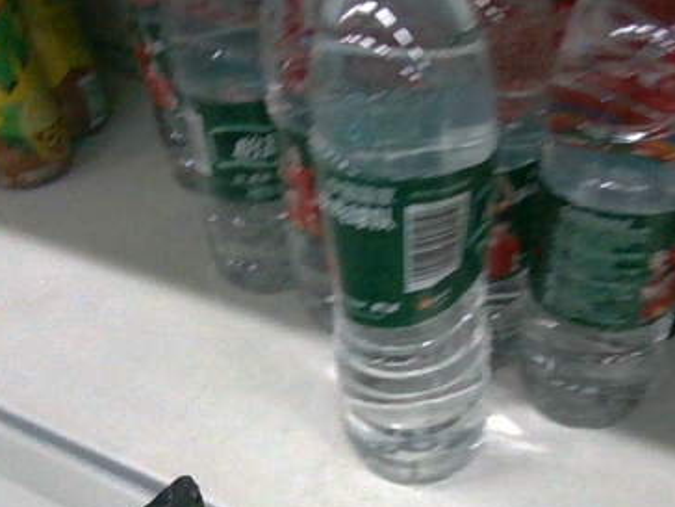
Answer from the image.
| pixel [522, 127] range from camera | 0.28 meters |
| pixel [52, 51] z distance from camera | 0.54 meters |
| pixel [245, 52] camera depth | 0.34 meters |
